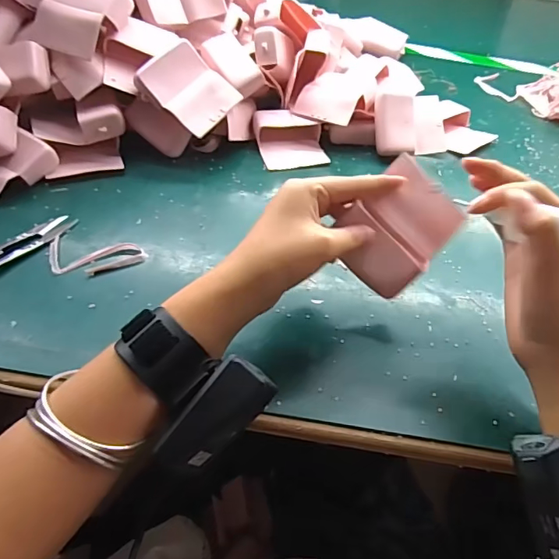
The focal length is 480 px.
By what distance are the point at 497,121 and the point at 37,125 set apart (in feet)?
1.788

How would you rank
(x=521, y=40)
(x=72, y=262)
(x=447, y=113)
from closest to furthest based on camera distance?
(x=72, y=262) < (x=447, y=113) < (x=521, y=40)

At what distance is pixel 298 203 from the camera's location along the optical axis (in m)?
0.307

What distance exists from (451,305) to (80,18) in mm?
417

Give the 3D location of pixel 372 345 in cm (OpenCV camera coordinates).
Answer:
(7.0, 4.9, 35.0)

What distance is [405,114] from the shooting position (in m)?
0.511

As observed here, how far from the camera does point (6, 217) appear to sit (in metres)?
0.438

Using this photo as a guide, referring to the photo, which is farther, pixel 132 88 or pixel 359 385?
pixel 132 88

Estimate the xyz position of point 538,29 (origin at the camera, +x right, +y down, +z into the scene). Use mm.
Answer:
(904, -873, 1568)

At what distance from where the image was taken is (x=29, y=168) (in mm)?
449

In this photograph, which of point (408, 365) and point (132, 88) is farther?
point (132, 88)

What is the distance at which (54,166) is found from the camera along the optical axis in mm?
469

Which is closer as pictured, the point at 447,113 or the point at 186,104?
the point at 186,104

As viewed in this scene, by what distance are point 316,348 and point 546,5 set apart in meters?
1.757

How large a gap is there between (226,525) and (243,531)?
0.084ft

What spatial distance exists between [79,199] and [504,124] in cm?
52.0

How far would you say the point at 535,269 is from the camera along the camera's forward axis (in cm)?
25.9

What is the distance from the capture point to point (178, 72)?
48.3cm

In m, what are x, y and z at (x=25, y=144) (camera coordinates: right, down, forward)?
(-0.231, -0.124, 0.460)

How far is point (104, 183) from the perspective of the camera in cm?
47.5

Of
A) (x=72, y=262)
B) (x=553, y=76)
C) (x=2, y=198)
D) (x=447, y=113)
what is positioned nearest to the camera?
(x=72, y=262)

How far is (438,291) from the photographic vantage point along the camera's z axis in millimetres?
388

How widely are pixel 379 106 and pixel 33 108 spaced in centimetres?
35.5
